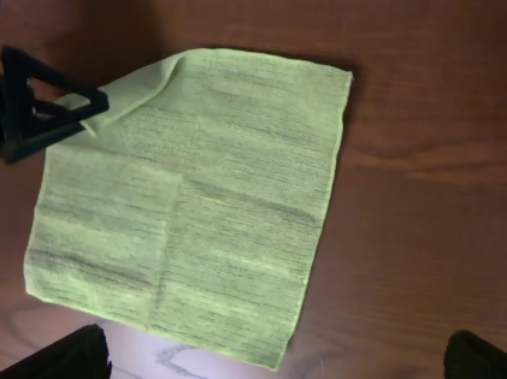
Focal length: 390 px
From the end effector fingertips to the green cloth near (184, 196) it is 326 mm.
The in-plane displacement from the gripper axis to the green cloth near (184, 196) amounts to 93 mm left and 79 mm down.
